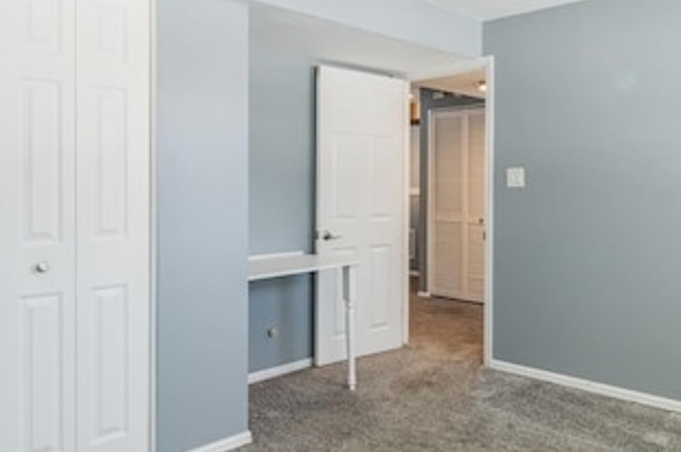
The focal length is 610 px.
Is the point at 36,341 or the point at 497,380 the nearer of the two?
the point at 36,341

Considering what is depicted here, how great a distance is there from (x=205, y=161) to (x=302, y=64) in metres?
1.65

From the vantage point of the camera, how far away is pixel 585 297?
3650mm

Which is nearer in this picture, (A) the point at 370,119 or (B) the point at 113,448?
(B) the point at 113,448

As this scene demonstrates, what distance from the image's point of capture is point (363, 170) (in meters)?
4.49

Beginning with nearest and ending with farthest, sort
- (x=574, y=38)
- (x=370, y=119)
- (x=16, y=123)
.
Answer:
(x=16, y=123), (x=574, y=38), (x=370, y=119)

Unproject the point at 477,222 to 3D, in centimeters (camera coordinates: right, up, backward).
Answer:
(149, 5, -637)

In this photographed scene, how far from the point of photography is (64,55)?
2439mm

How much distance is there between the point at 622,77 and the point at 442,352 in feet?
7.72

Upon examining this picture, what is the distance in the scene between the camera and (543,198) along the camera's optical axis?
3831 mm

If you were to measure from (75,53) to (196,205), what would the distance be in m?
0.78

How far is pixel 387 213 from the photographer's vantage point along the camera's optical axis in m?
4.64

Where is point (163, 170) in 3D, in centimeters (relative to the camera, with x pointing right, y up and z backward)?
(-74, 25, -269)

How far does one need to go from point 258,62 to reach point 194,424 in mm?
2247

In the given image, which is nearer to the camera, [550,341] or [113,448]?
[113,448]

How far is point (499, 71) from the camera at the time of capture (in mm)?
4017

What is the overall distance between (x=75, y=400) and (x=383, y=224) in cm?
256

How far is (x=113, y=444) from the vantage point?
2687mm

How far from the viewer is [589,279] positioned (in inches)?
143

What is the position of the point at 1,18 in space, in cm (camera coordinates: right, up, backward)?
(-121, 76, -229)

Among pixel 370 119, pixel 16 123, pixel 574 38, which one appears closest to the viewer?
pixel 16 123

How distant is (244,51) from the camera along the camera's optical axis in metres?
2.89

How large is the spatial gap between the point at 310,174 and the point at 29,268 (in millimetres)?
2183
